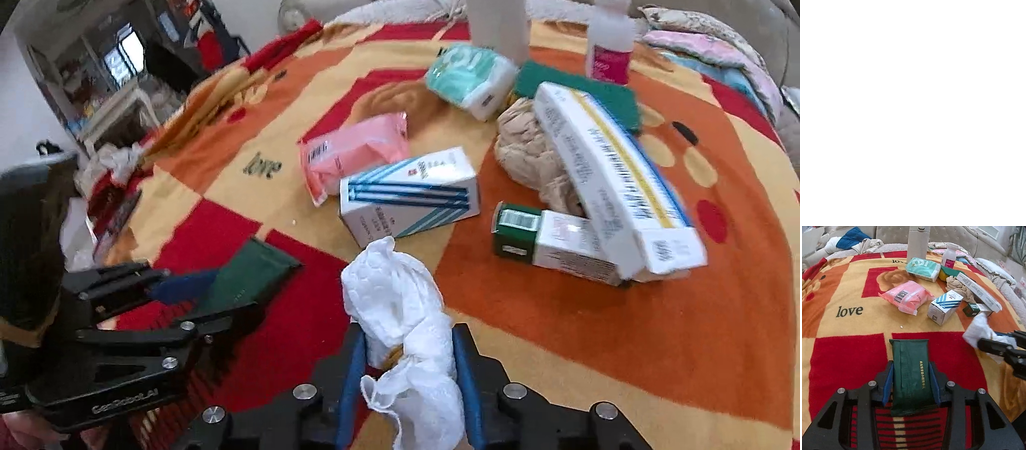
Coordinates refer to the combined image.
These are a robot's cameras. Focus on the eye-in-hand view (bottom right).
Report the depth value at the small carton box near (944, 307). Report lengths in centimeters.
14.6 cm.
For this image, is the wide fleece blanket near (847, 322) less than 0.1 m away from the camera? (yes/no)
No.
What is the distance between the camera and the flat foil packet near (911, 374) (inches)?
4.2 in.
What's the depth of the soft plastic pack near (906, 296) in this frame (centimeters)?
15.1 cm.
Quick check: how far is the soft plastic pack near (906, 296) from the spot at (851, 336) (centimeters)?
10.1 cm.
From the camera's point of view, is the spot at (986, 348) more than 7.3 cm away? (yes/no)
Yes.
